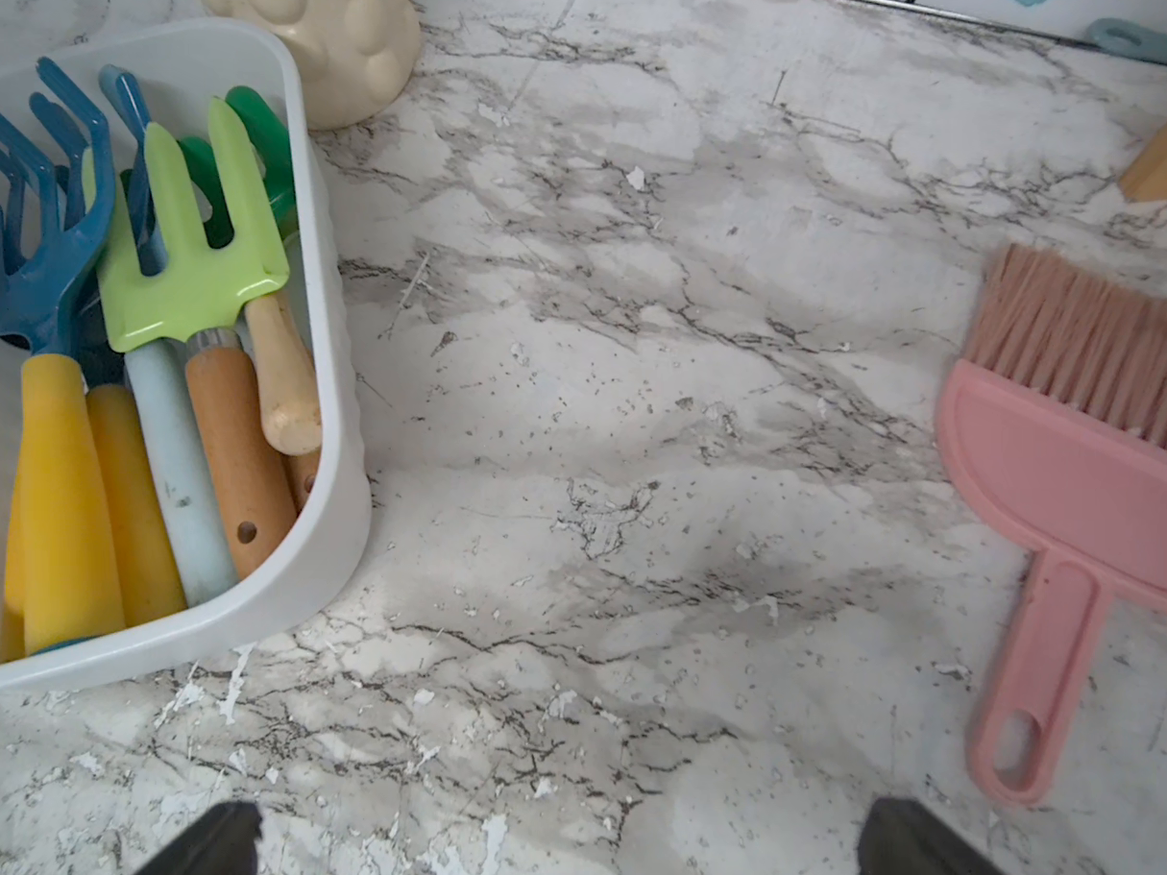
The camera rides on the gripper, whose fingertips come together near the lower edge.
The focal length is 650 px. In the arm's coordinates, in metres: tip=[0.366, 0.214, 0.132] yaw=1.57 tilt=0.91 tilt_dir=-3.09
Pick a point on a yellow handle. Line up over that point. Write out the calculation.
Yellow handle: pixel (71, 571)
Spot straight below the gripper: (571, 826)
Offset right in the image: about -0.149 m
Offset up in the image: about 0.063 m
Image right, in the arm's axes = (cos(yaw), sin(yaw)) = (cos(1.57), sin(1.57)) = (0.001, 1.000)
Image up, in the arm's axes = (-sin(yaw), cos(yaw)) = (-1.000, 0.001)
Move = offset right * image right + offset up * image up = -0.149 * (0.001, 1.000) + 0.063 * (-1.000, 0.001) = (-0.063, -0.149) m
New position = tip + move = (0.366, 0.214) + (-0.063, -0.149) = (0.303, 0.065) m
Length of the move = sqrt((-0.063)^2 + (-0.149)^2) = 0.162 m
Lined up before the move (within 0.02 m)? 0.162 >= 0.02, so no
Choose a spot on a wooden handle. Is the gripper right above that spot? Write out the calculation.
Wooden handle: pixel (282, 358)
Spot straight below the gripper: (571, 826)
Offset right in the image: about -0.093 m
Offset up in the image: about 0.128 m
Image right, in the arm's axes = (cos(yaw), sin(yaw)) = (cos(1.57), sin(1.57)) = (0.001, 1.000)
Image up, in the arm's axes = (-sin(yaw), cos(yaw)) = (-1.000, 0.001)
Move = offset right * image right + offset up * image up = -0.093 * (0.001, 1.000) + 0.128 * (-1.000, 0.001) = (-0.128, -0.093) m
New position = tip + move = (0.366, 0.214) + (-0.128, -0.093) = (0.238, 0.121) m
Length of the move = sqrt((-0.128)^2 + (-0.093)^2) = 0.158 m
Lined up (within 0.02 m)? 0.158 >= 0.02, so no
